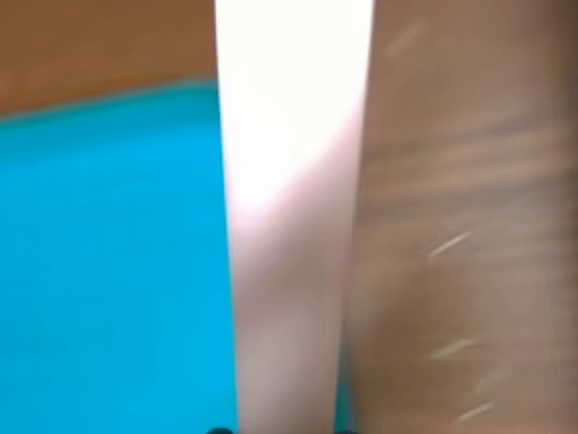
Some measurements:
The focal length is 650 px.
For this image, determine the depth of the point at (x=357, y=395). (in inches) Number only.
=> 10.1
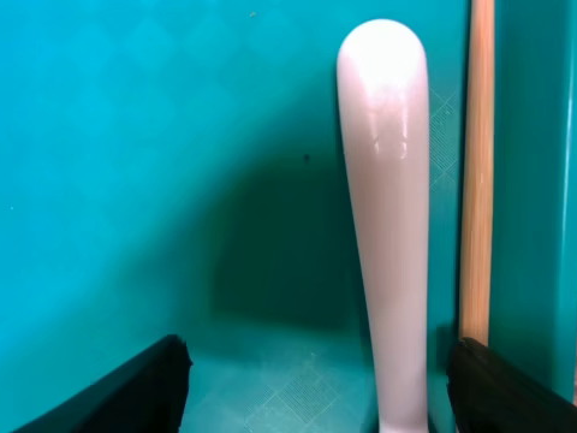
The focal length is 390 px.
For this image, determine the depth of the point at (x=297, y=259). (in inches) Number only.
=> 4.3
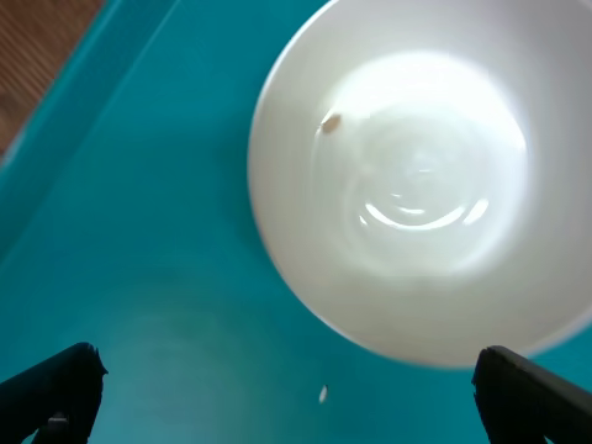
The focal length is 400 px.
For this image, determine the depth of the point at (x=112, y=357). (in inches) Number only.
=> 7.0
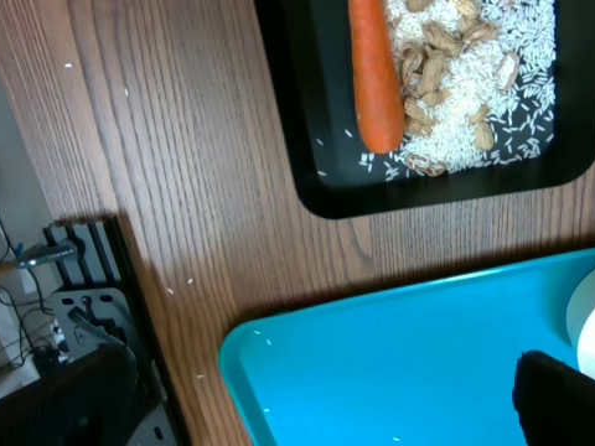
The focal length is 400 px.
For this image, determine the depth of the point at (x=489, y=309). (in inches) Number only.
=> 12.4
